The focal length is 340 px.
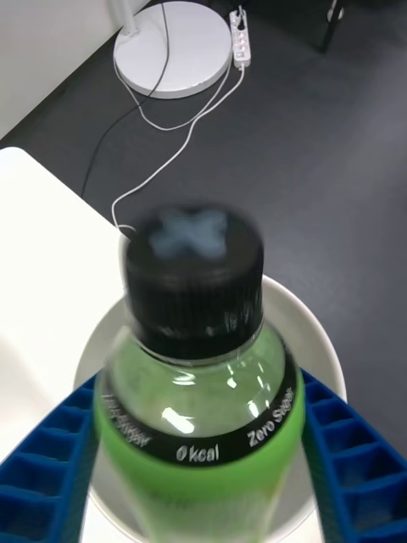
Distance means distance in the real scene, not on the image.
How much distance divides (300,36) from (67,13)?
3.543 feet

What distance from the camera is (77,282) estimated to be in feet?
1.710

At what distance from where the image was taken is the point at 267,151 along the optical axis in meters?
1.402

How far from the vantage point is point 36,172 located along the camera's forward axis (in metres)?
0.585

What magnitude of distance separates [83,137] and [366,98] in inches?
50.28

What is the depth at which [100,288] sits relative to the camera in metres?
0.517

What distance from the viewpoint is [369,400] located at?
1058 millimetres

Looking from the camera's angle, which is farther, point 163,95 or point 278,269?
point 163,95

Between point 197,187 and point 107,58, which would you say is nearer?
point 197,187

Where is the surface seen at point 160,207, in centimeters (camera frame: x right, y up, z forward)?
(-15.9, 27.1, 135.3)

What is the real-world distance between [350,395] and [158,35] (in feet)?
5.859

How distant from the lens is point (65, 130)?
1.531 m

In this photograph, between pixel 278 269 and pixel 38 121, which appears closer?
pixel 278 269

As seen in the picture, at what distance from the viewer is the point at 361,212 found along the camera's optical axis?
1278 millimetres

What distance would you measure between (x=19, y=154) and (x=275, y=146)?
1085 millimetres

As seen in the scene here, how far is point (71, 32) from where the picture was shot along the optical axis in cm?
149.1

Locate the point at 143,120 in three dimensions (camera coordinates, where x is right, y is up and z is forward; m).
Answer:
(-0.256, 0.704, 1.512)

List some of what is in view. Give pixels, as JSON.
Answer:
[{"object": "plastic bottle", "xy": [200, 408]}]
